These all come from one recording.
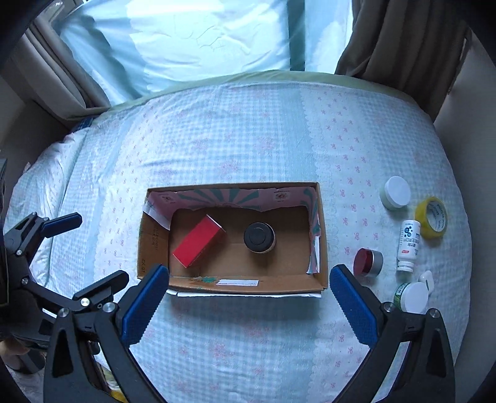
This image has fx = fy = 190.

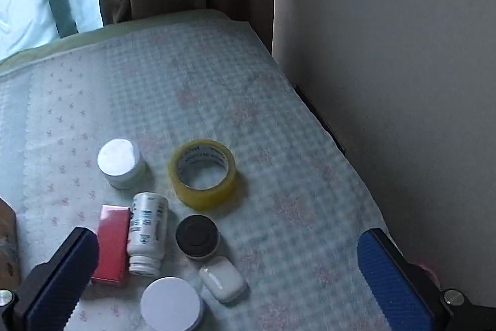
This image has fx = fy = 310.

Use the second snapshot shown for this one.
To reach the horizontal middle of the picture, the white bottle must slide right.
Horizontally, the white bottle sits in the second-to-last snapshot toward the right.
